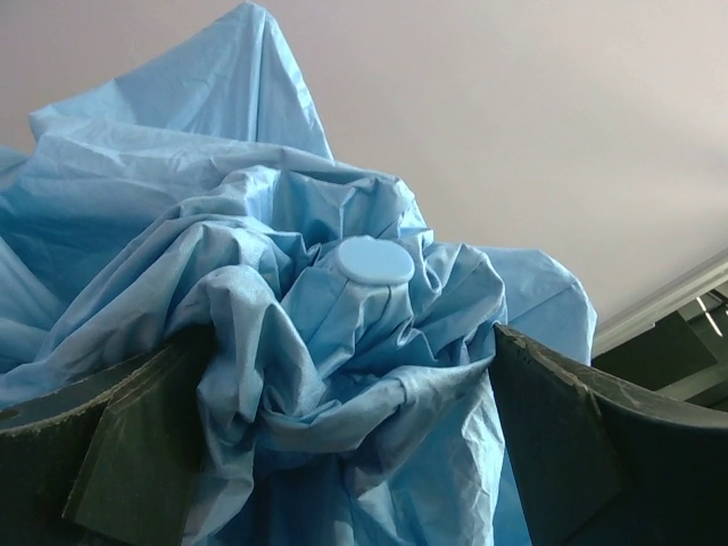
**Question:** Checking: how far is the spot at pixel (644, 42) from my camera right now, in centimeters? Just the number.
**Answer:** 59.3

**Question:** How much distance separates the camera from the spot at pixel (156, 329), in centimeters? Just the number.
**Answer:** 11.7

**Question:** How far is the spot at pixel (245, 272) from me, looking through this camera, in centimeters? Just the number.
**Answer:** 11.2

